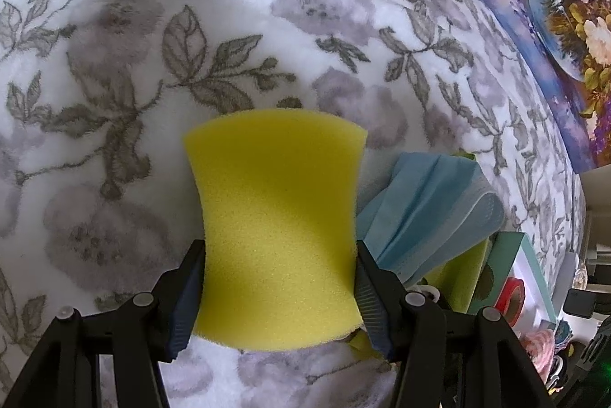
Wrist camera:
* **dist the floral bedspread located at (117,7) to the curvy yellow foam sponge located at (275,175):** 6 inches.
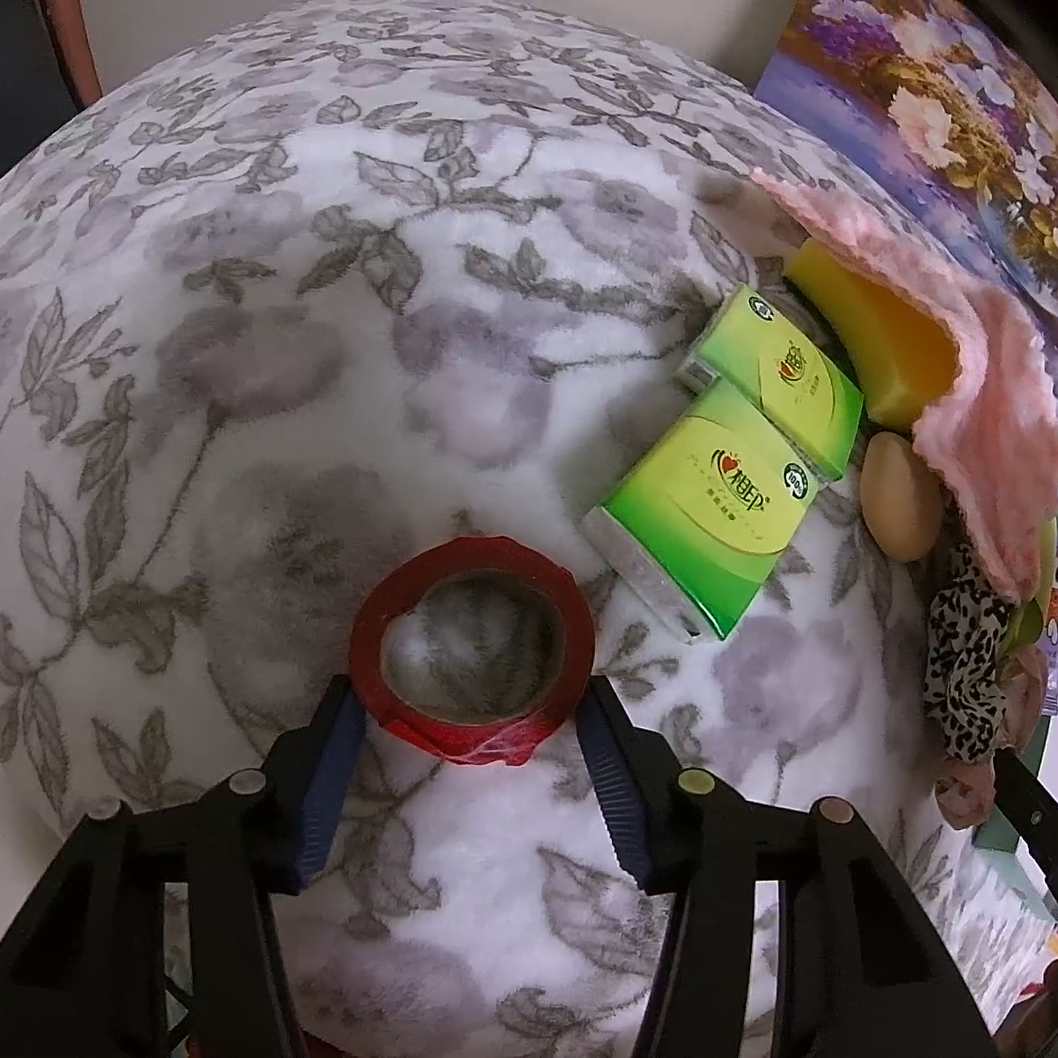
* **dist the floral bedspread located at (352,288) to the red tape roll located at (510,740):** 6 inches.
